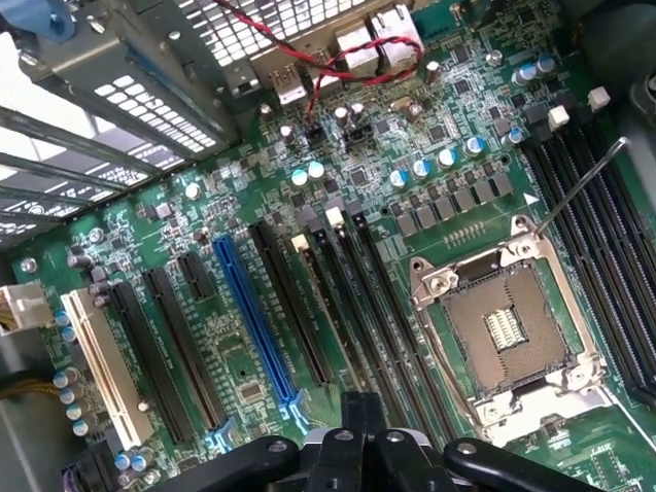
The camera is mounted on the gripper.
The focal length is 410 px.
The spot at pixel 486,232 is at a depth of 209 mm.
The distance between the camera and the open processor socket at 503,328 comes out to 208 mm.
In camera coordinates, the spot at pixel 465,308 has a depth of 208 mm.
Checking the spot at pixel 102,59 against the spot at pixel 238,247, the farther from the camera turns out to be the spot at pixel 238,247.
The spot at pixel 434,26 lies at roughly 203 mm from the camera.
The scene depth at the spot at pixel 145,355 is 209 mm.
